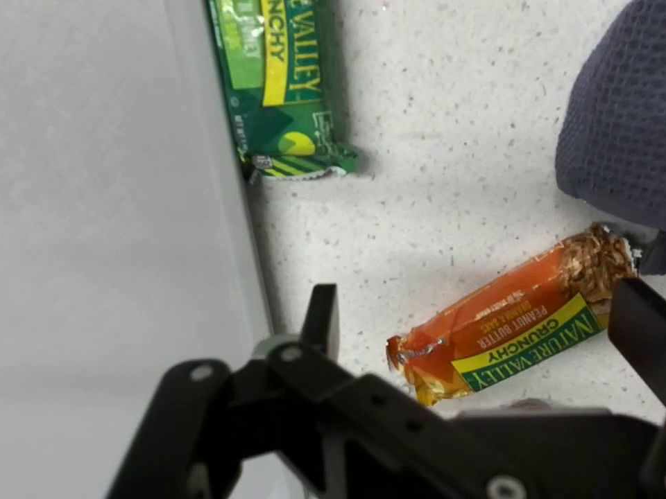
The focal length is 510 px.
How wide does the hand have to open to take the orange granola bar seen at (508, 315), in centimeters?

Approx. 4.3cm

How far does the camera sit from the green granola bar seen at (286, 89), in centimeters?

Approx. 18.7cm

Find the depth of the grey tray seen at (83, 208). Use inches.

Approx. 9.1in

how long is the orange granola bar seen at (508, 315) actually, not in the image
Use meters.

Approx. 0.118m

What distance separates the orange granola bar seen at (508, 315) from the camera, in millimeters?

Approx. 230mm

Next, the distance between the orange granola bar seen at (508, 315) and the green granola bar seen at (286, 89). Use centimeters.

Approx. 13.6cm

